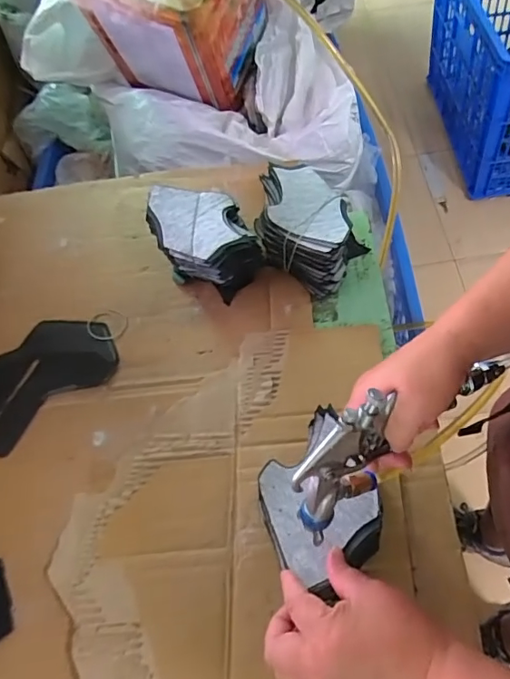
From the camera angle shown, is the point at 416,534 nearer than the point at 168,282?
Yes

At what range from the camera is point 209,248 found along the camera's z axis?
0.622 metres

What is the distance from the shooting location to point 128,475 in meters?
0.607

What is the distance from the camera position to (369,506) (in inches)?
17.57

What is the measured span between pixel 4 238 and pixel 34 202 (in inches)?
3.10

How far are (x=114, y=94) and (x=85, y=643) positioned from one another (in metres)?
0.887

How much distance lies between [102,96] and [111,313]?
0.551 m

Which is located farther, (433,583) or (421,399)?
(433,583)

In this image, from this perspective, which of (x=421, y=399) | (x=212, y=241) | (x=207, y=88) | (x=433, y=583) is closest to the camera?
(x=421, y=399)

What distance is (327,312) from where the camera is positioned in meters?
0.671

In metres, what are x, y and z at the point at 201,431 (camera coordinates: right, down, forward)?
(-0.057, 0.105, 0.615)

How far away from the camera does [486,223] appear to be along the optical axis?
156.0cm

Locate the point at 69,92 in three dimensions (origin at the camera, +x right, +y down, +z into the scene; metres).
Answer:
(-0.375, -0.520, 1.089)

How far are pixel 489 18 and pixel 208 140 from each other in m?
1.488

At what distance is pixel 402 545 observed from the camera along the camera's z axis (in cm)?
52.8

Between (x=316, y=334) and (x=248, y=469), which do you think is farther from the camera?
(x=316, y=334)

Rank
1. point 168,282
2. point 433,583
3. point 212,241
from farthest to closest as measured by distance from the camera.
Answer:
point 168,282 → point 212,241 → point 433,583

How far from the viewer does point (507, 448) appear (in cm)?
44.5

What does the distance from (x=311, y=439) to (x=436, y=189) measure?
1481 mm

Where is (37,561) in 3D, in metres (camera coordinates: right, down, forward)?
(-0.216, 0.226, 0.585)

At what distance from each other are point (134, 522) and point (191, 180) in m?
0.509

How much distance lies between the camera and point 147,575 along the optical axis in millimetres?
549

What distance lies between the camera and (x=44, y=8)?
35.39 inches
